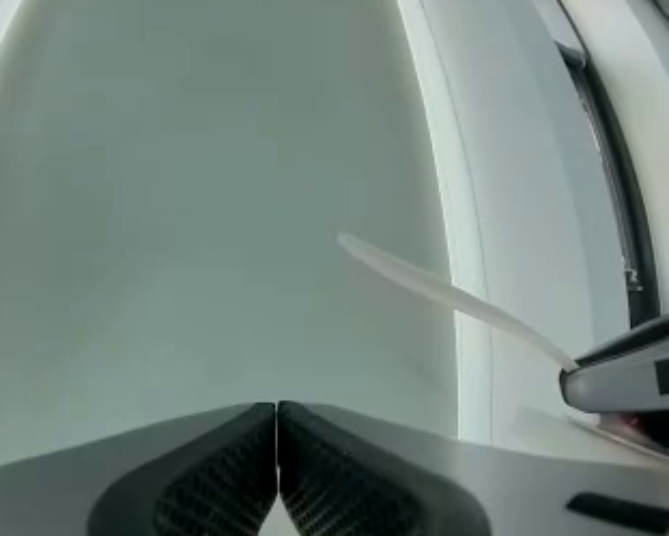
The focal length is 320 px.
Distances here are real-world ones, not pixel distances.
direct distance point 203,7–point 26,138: 377 mm
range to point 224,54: 445 mm
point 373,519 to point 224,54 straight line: 585 mm
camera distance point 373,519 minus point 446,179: -469 mm
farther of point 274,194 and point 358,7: point 358,7
